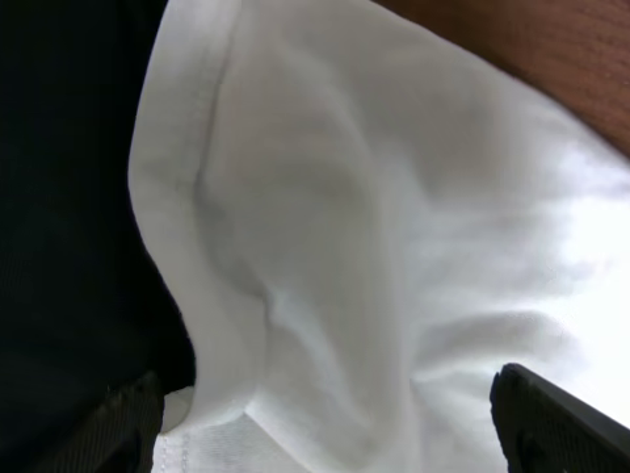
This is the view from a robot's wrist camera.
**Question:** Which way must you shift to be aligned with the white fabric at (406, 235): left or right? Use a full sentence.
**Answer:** Relative to the gripper, the white fabric at (406, 235) is on the right.

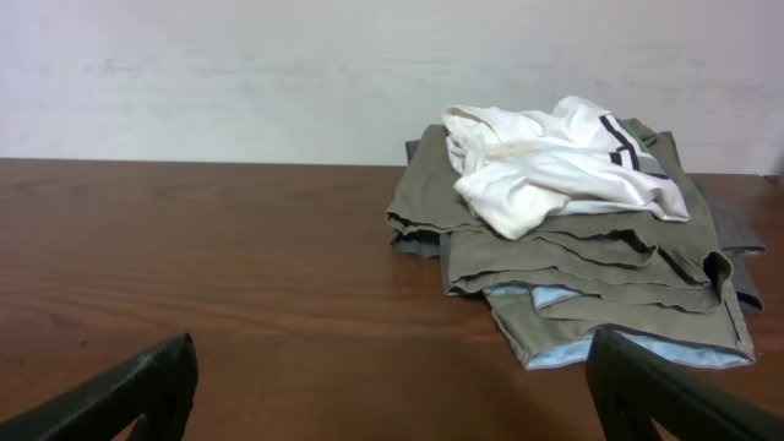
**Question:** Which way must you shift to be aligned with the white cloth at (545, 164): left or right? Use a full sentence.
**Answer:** Relative to the gripper, the white cloth at (545, 164) is on the right.

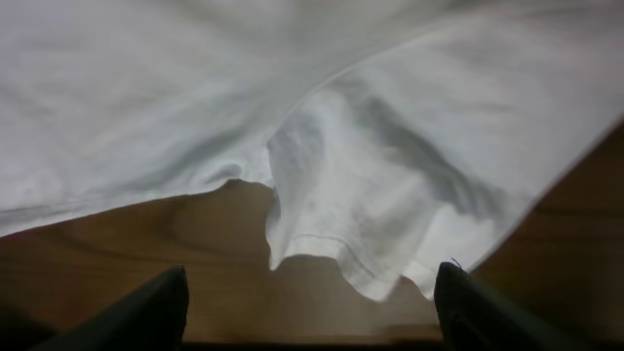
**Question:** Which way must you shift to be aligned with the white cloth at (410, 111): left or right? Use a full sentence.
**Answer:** Relative to the gripper, the white cloth at (410, 111) is on the right.

